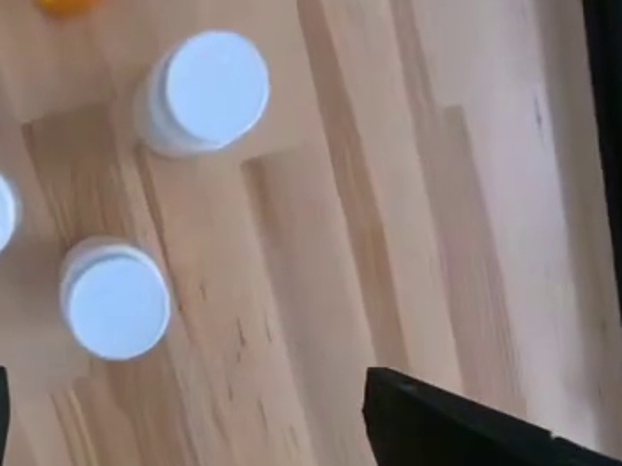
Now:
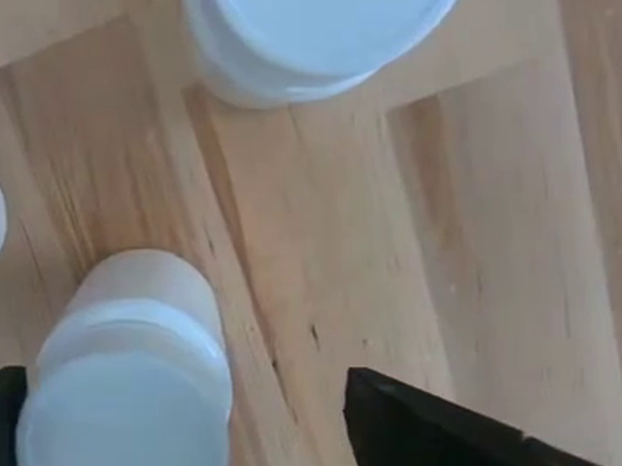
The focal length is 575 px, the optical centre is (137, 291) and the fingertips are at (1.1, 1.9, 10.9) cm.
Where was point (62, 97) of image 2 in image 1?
[61, 144]
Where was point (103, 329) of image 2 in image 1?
[104, 256]
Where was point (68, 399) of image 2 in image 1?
[97, 283]
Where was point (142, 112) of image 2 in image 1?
[107, 156]
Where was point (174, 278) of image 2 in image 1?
[130, 245]
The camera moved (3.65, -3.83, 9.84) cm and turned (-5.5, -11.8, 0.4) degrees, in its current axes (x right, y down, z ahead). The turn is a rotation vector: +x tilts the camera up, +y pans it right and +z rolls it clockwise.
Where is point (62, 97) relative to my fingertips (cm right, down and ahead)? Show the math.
Match in image 1: (61, 144)
Lens distortion: small
With the camera's turn undone = (61, 144) rotated by (5.5, 11.8, -0.4) degrees = (178, 85)
Disparity in x = 178 − 62 = 116 px
Pixels from centre = 178 − 137 = 41 px
Depth = (focal length × move right − pixels from centre × move ahead) ÷ disparity = (575 × 3.65 − 41 × 9.84) ÷ 116 = (2098.75 − 403.44) ÷ 116 = 1695.31 ÷ 116 = 14.6 cm
Right of the camera = (x − centre x) × depth ÷ focal length = (62 − 137) × 14.6 ÷ 575 = -1.9 cm
Down from the camera = (y − centre y) × depth ÷ focal length = (97 − 291) × 14.6 ÷ 575 = -4.9 cm
From the fingertips = (right, down, depth) − fingertips = (-1.9, -4.9, 14.6) − (1.1, 1.9, 10.9) = (-3.0, -6.8, 3.7) cm
Is that point where the fingertips would close? no
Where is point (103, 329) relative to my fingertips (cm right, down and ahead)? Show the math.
Match in image 1: (104, 256)
Lens distortion: small
With the camera's turn undone = (104, 256) rotated by (5.5, 11.8, -0.4) degrees = (223, 199)
Disparity in y = 199 − 329 = -130 px
Pixels from centre = 199 − 291 = -92 px
Depth = (focal length × move down − pixels from centre × move ahead) ÷ disparity = (575 × (-3.83) − (-92) × 9.84) ÷ (-130) = (-2202.25 − (-905.28)) ÷ (-130) = -1296.97 ÷ (-130) = 10.0 cm
Right of the camera = (x − centre x) × depth ÷ focal length = (103 − 137) × 10.0 ÷ 575 = -0.6 cm
Down from the camera = (y − centre y) × depth ÷ focal length = (329 − 291) × 10.0 ÷ 575 = 0.7 cm
From the fingertips = (right, down, depth) − fingertips = (-0.6, 0.7, 10.0) − (1.1, 1.9, 10.9) = (-1.7, -1.2, -0.9) cm
Is that point where the fingertips would close? maybe
